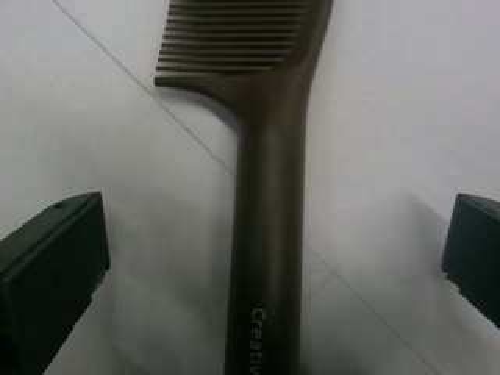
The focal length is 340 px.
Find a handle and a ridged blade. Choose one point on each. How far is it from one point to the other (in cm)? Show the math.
Handle: at (264, 271), depth ≈ 8.3 cm
Ridged blade: at (228, 36), depth ≈ 10.3 cm
Offset in the image plane ≈ 6.7 cm
Depth offset = 10.3 − 8.3 = 2.0 cm
Distance = √(offset in the image plane² + depth offset²) = √(6.7² + 2.0²) = 7.0 cm
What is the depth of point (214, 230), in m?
0.103
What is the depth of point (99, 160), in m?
0.106
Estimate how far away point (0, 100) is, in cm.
10.9
